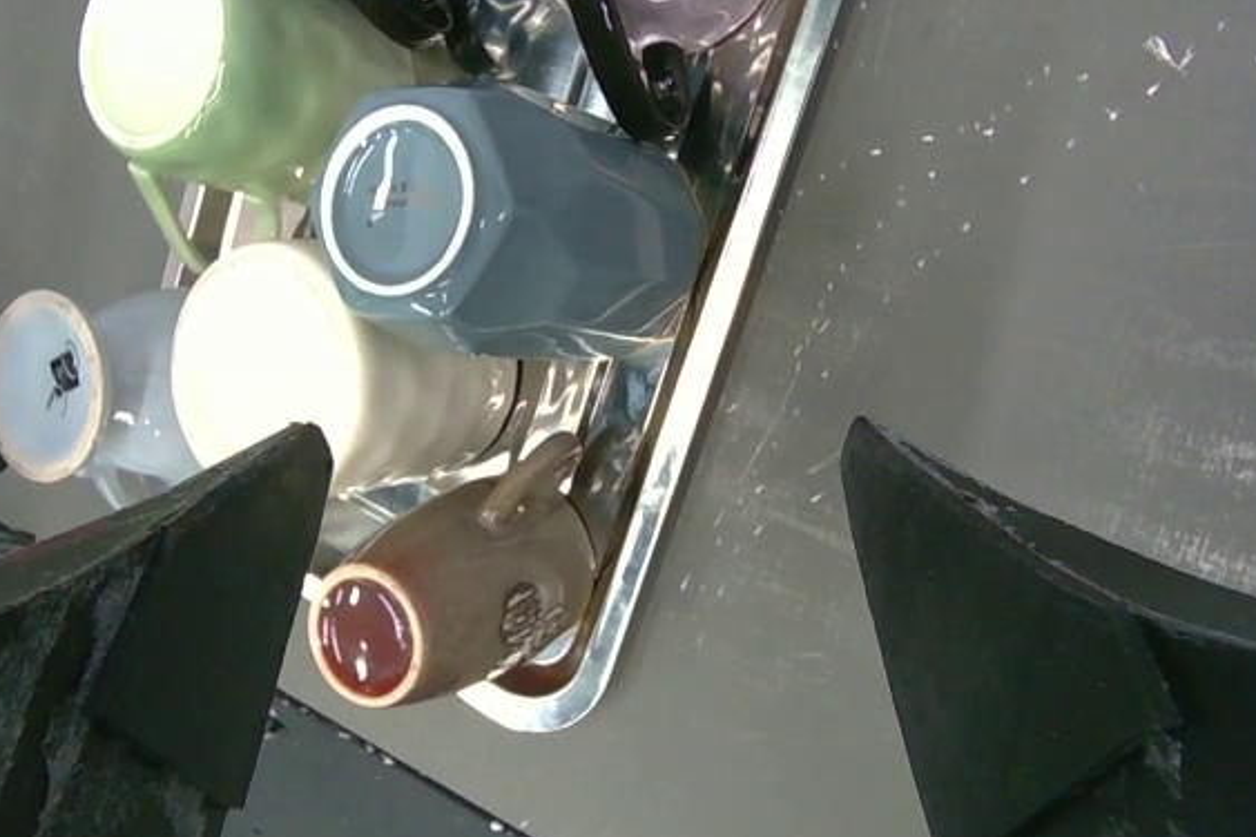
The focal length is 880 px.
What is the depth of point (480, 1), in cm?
33.6
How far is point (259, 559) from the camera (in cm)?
11.9
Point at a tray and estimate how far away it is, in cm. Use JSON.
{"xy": [639, 411], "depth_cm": 30.9}
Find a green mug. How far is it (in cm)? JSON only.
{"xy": [228, 65], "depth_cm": 27.6}
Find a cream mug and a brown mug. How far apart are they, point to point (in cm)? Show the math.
Cream mug: at (273, 356), depth ≈ 26.8 cm
Brown mug: at (480, 574), depth ≈ 26.7 cm
Difference in the image plane ≈ 9.2 cm
Depth difference = 26.8 − 26.7 = 0.1 cm
Distance = √(difference in the image plane² + depth difference²) = √(9.2² + 0.1²) = 9.2 cm
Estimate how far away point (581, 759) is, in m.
0.320
